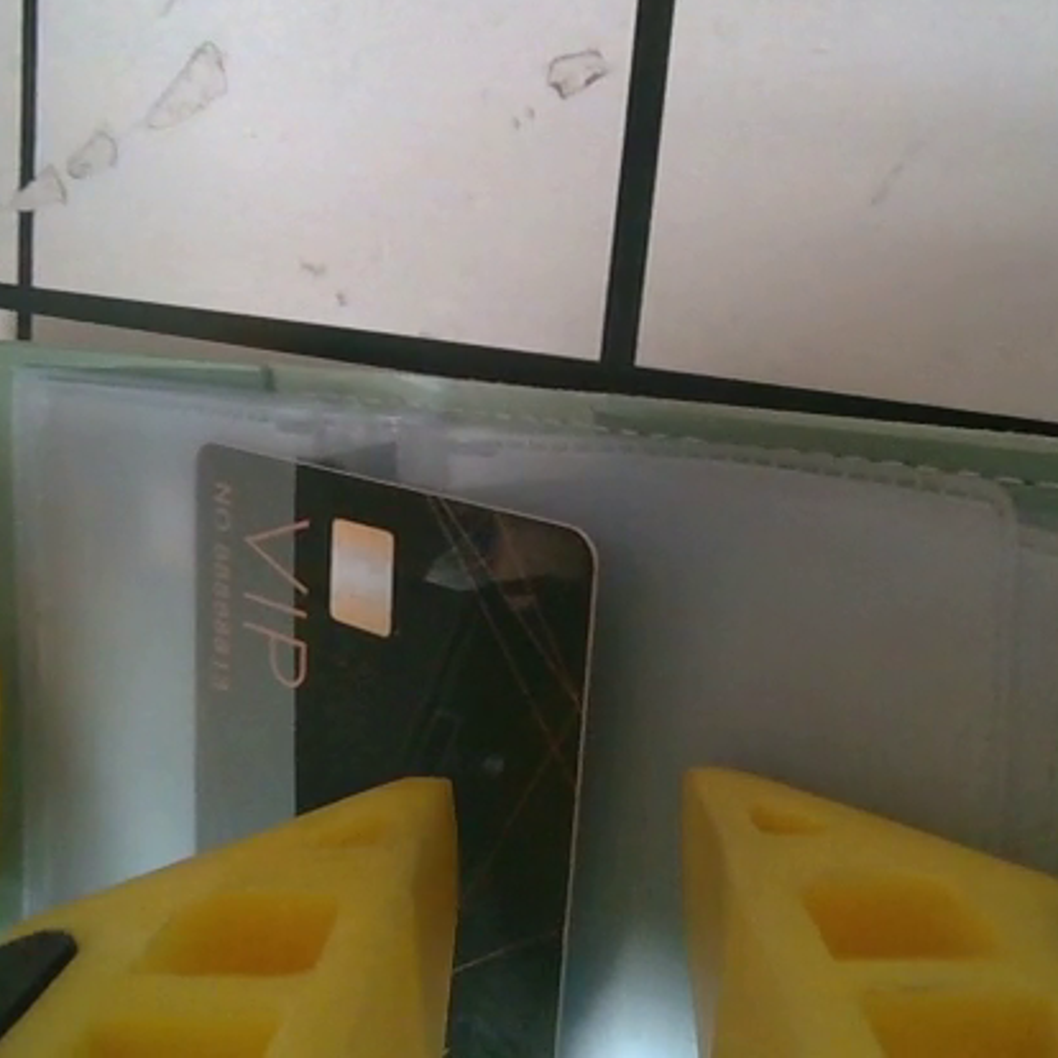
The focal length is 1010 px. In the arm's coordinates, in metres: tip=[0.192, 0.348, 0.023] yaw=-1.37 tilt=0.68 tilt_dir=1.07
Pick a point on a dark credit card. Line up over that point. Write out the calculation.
Dark credit card: at (394, 629)
Going straight down, the gripper lands at: (587, 812)
Gap right in the image ≈ -0.021 m
Gap up in the image ≈ 0.016 m
Image right, in the arm's axes = (cos(yaw), sin(yaw)) = (cos(-1.37), sin(-1.37)) = (0.199, -0.980)
Image up, in the arm's axes = (-sin(yaw), cos(yaw)) = (0.980, 0.199)
Move = gap right × image right + gap up × image up = -0.021 × (0.199, -0.980) + 0.016 × (0.980, 0.199) = (0.012, 0.024) m
Goal = tip + move = (0.192, 0.348) + (0.012, 0.024) = (0.204, 0.372) m
Length of the move = √(0.012² + 0.024²) = 0.027 m
Lined up before the move (within 0.02 m)? 0.027 ≥ 0.02, so no
